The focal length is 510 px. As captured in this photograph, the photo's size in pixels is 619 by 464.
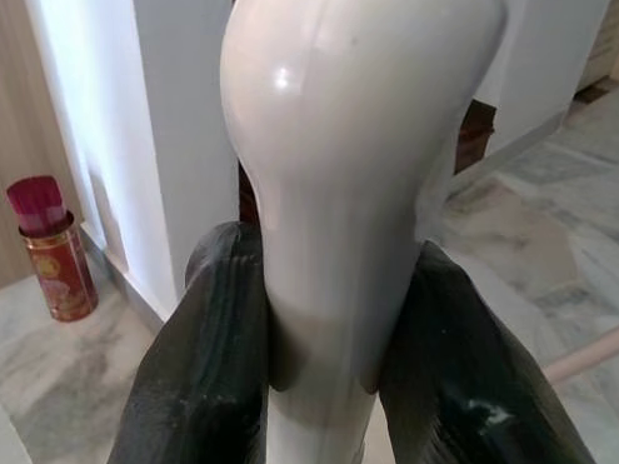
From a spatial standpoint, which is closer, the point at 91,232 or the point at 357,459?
the point at 357,459

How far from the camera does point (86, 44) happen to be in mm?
758

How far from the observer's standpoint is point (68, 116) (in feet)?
3.187

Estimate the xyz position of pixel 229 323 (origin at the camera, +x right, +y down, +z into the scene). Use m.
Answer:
(-0.010, 0.011, 0.064)

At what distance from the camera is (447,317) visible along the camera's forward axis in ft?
0.227

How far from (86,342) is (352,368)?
3.593ft

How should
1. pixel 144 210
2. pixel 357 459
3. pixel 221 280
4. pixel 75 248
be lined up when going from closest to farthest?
pixel 221 280
pixel 357 459
pixel 144 210
pixel 75 248

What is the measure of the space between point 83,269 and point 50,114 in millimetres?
331

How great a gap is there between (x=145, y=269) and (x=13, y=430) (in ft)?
1.186

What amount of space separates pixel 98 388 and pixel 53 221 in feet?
1.086

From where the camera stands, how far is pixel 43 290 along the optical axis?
40.93 inches

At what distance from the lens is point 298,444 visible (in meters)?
0.100

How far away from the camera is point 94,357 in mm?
1017

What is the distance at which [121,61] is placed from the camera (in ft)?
2.265

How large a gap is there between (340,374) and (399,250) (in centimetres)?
2.6

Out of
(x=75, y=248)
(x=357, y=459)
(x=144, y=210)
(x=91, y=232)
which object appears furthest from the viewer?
(x=91, y=232)

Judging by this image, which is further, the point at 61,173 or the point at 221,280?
the point at 61,173

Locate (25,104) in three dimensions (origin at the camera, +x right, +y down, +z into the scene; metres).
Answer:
(-0.571, -0.257, 0.985)

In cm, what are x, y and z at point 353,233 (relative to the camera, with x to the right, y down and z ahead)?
(0.5, 0.0, 6.1)

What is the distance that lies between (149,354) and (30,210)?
0.994 metres

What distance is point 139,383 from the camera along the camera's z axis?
0.202 ft

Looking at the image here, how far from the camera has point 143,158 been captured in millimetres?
771

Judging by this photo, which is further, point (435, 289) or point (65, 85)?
point (65, 85)
